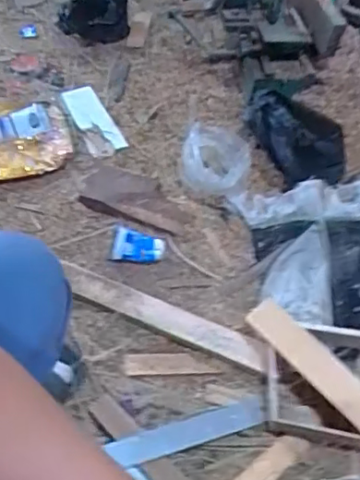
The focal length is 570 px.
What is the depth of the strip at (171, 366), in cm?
95.0
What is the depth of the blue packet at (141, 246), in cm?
106.1
